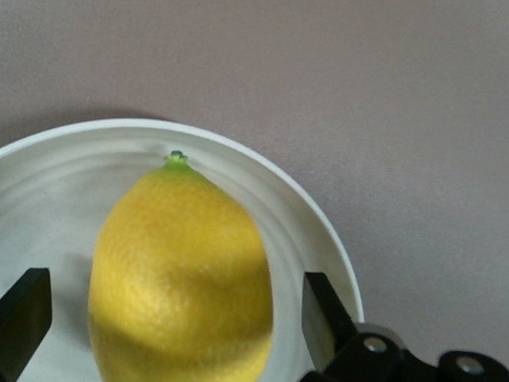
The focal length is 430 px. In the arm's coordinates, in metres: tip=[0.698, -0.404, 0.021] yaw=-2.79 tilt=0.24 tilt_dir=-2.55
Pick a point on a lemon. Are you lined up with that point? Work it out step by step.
Lemon: pixel (179, 287)
Spot straight below the gripper: (177, 292)
Error right in the picture ≈ -0.005 m
Error up in the picture ≈ 0.018 m
Picture right, in the arm's axes = (cos(yaw), sin(yaw)) = (cos(-2.79), sin(-2.79)) = (-0.939, -0.344)
Picture up, in the arm's axes = (-sin(yaw), cos(yaw)) = (0.344, -0.939)
Move = error right × picture right + error up × picture up = -0.005 × (-0.939, -0.344) + 0.018 × (0.344, -0.939) = (0.011, -0.015) m
Target = tip + move = (0.698, -0.404) + (0.011, -0.015) = (0.709, -0.419) m
Distance to move = √(0.011² + (-0.015)²) = 0.019 m
Lined up (within 0.02 m)? 0.019 < 0.02, so yes
